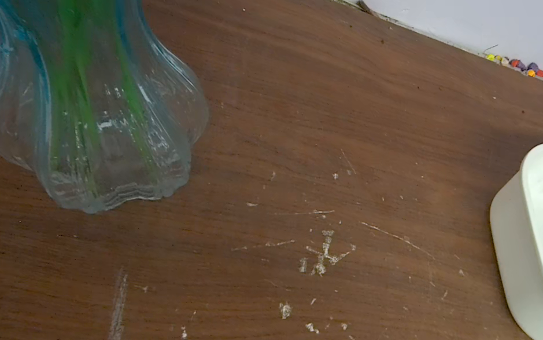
The spot at pixel column 203, row 252 or the spot at pixel column 148, row 74: which one is farther away from the camera?
spot at pixel column 203, row 252

Could you work out the distance between the spot at pixel column 148, row 74 and the spot at pixel column 427, row 130? (Unit: metres) Just the number.
0.258

the depth at the spot at pixel column 139, row 185? (Unit: metres) Just the number.
0.265

What is the direct line distance between the spot at pixel column 472, row 315 and the spot at pixel column 172, row 108? (Unit: metres) Just the number.
0.263

Distance between the spot at pixel column 203, row 252 and the spot at pixel column 242, row 313 please
(Unit: metres) Just the number.
0.048

Looking at this photo, what's the depth of the spot at pixel column 242, row 313? (Unit: metres) Just the number.
0.267

Which sits further from the lens, the spot at pixel column 472, row 315 or the spot at pixel column 427, row 130?
spot at pixel column 427, row 130

